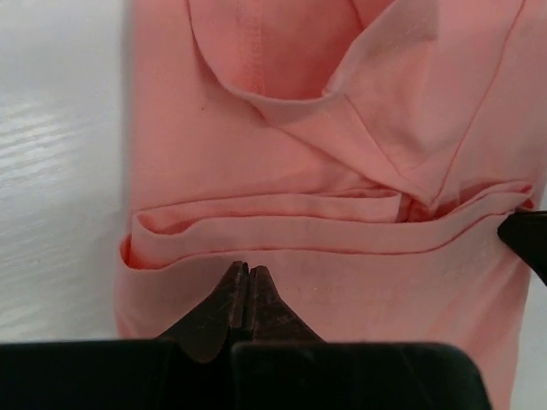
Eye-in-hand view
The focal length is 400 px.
camera to the shirt @ (346,179) distance pls
Tell me briefly.
166 mm.
How far back from the lens is the point at (37,245)? Tell me briefly.
Somewhere near 135 mm.
Give the depth of the point at (365,396) relative to the camera. Tell me briefly.
30 mm or so.
What's the depth to the point at (506,87)? Answer in a sentence.
Its depth is about 190 mm.
Is it the case that the point at (152,69) is closer to the camera than the point at (434,179)?
yes
The point at (184,194) and the point at (422,152): which one is nearer to the camera? Answer in a sentence.
The point at (184,194) is closer.
